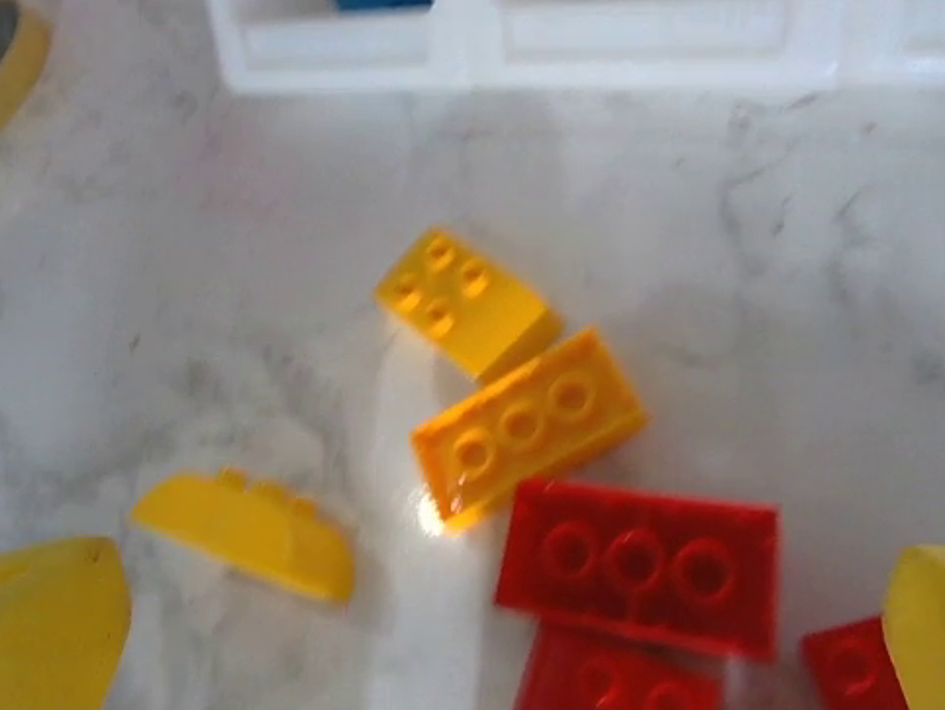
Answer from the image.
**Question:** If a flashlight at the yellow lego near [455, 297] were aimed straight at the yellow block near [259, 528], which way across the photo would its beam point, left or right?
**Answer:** Left.

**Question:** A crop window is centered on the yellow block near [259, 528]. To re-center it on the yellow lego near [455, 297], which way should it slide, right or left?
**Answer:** Right.

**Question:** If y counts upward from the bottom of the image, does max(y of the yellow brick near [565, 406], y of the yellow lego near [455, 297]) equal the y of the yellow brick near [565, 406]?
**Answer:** No.

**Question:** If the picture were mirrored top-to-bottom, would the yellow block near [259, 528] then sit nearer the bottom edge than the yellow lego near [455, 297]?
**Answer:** No.

